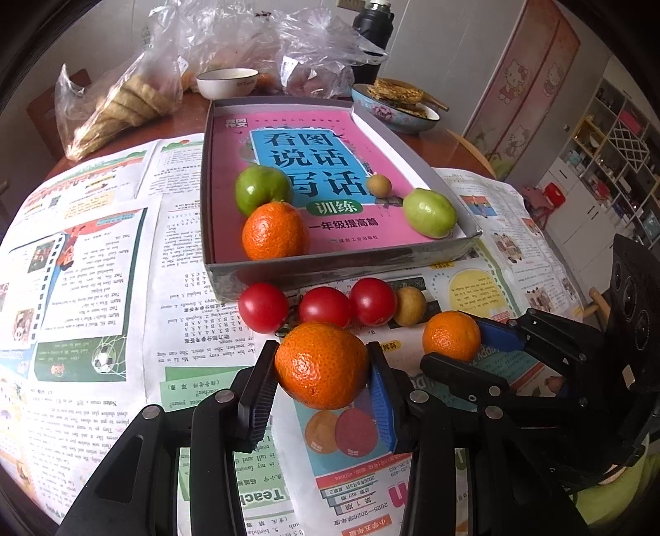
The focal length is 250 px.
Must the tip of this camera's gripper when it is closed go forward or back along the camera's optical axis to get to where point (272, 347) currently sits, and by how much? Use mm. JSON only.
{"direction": "back", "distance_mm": 22}

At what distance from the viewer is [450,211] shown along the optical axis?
191mm

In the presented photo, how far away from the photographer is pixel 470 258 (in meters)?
0.237

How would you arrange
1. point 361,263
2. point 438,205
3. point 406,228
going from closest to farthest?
point 361,263 < point 438,205 < point 406,228

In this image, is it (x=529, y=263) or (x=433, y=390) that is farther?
(x=529, y=263)

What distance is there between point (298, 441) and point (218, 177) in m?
0.225

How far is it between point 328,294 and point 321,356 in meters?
0.060

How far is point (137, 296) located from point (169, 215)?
0.270 feet

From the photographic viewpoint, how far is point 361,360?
9.9 cm

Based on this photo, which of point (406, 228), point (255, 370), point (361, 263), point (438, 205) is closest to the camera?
point (255, 370)

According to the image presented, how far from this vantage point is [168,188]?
20.8cm

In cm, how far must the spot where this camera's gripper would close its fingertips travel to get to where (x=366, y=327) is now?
4.8

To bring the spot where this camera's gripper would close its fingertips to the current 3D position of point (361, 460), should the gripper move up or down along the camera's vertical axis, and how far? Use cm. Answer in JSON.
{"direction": "down", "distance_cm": 6.7}

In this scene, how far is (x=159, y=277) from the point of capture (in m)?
0.157

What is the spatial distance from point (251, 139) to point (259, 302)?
0.229 metres

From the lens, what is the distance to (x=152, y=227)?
0.178m

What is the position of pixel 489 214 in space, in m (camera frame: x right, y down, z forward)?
(0.243, -0.100, 0.309)

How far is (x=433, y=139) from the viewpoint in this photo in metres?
0.437

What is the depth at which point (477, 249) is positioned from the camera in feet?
0.823

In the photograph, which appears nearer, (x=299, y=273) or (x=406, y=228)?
(x=299, y=273)

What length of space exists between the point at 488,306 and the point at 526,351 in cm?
7.4

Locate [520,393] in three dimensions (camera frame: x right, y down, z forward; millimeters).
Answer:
(171, 98, 158)

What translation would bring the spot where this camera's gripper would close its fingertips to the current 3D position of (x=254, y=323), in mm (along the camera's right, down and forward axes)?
(-39, -12, 8)

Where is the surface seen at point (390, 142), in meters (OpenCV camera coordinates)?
(0.086, -0.185, 0.292)

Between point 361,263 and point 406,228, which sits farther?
point 406,228

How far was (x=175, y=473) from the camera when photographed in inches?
2.17

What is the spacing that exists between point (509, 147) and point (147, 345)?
2.430 meters
